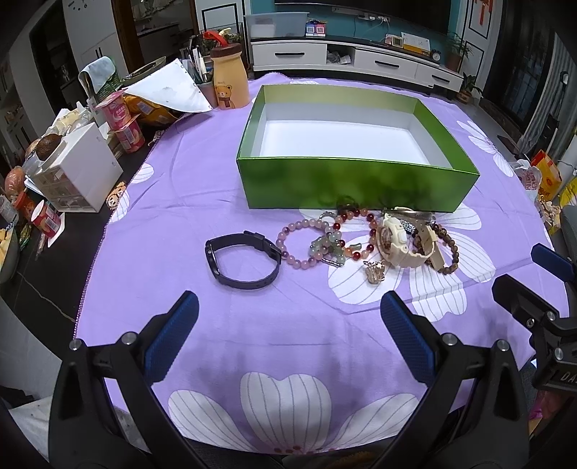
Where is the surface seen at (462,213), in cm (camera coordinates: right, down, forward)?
(24.8, -2.3, 24.3)

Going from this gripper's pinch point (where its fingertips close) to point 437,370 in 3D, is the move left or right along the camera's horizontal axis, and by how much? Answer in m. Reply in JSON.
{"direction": "right", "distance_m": 0.052}

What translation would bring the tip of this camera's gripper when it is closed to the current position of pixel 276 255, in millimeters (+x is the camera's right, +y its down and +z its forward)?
(-11, -10, 79)

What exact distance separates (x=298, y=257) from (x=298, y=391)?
12.8 cm

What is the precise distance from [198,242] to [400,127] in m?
0.390

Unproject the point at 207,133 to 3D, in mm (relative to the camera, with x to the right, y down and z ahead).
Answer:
(-143, -169, 349)

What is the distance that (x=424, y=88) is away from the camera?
4.950ft

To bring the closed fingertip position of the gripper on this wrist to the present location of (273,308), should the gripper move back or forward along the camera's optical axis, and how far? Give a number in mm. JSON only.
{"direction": "forward", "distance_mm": 60}

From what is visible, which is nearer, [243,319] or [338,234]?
[243,319]

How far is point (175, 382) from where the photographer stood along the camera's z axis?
0.483 feet

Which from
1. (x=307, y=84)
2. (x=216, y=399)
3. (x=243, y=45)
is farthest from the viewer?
(x=243, y=45)

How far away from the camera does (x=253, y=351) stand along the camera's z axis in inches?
6.64

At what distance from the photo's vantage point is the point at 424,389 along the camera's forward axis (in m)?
0.135

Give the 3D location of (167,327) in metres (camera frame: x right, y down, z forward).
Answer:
(-0.049, 0.040, 0.074)

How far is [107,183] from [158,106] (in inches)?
6.86

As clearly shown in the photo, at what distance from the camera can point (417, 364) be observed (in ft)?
0.208

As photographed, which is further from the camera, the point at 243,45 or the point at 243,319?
the point at 243,45

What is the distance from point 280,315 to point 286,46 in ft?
6.168

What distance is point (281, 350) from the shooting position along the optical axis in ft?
0.554

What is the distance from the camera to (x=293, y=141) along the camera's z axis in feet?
1.053

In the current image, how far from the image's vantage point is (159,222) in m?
0.246

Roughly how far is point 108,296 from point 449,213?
0.448m

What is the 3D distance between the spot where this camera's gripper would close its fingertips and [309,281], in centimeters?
7.8

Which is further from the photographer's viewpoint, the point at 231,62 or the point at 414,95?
the point at 414,95

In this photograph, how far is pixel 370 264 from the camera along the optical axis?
199 millimetres

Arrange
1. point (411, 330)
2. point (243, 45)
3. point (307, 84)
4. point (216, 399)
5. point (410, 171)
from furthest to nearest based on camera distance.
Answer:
point (243, 45)
point (307, 84)
point (410, 171)
point (216, 399)
point (411, 330)

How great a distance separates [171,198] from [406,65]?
2.128 metres
